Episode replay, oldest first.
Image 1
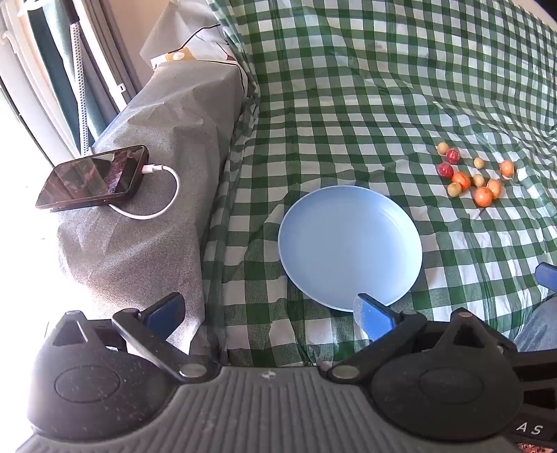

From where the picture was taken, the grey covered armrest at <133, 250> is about 9 inches away.
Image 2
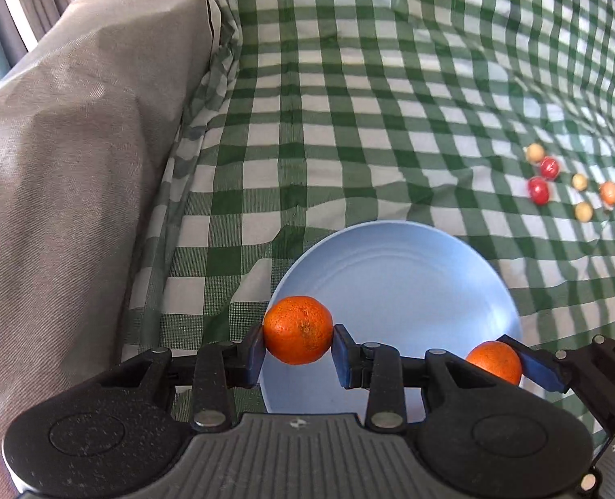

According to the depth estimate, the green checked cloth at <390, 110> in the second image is 13 inches from the camera.
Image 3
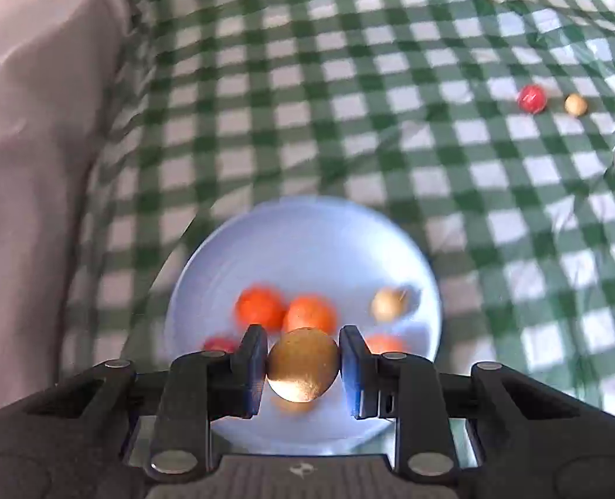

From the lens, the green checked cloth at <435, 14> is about 19 inches away.
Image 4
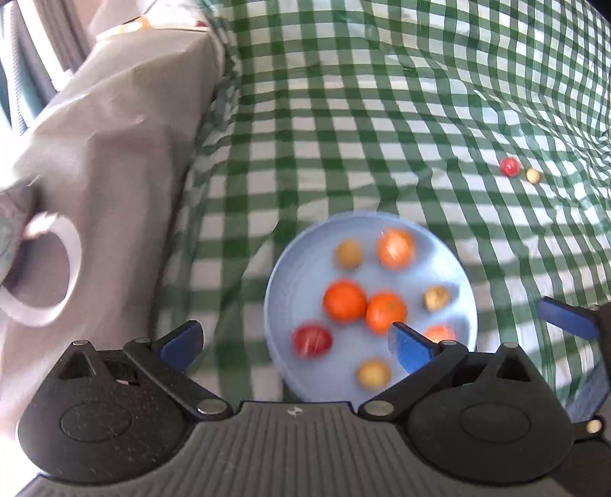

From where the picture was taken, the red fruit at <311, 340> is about 9 inches away.
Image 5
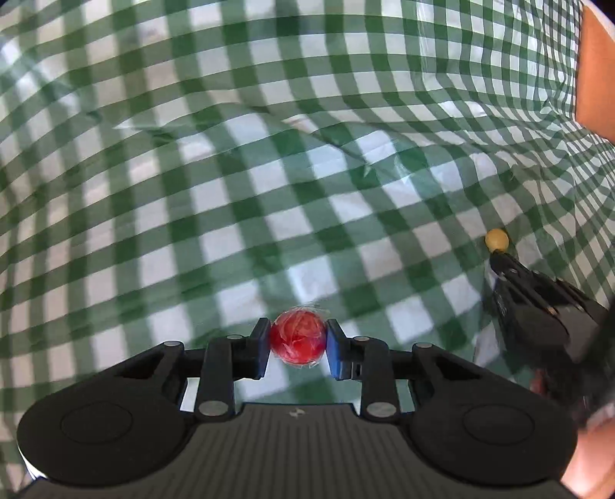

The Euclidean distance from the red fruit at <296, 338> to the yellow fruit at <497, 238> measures 9 inches.
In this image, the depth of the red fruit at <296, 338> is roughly 5 inches.
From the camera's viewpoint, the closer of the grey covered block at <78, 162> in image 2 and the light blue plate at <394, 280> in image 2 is the grey covered block.
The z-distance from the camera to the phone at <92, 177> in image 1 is 9 inches.
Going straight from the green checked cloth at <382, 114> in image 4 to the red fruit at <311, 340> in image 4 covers 15 inches.
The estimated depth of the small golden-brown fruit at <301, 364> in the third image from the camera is 5 inches.
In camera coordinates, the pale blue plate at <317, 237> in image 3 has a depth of 14 inches.
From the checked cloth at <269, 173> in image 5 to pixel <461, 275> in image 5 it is 8 inches.
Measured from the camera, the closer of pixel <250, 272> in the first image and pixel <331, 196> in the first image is pixel <250, 272> in the first image.
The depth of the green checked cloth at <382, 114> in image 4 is 16 inches.
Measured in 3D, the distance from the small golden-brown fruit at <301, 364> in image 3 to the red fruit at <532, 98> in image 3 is 16 inches.
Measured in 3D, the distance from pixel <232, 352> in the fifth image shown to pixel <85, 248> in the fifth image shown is 9 inches.
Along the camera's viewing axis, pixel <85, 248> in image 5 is 9 inches out.
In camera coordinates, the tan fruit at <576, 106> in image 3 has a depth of 16 inches.
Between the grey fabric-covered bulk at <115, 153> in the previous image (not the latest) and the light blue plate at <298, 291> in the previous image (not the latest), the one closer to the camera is the grey fabric-covered bulk.
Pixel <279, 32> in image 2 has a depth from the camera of 15 inches.
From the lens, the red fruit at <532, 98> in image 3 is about 16 inches away.
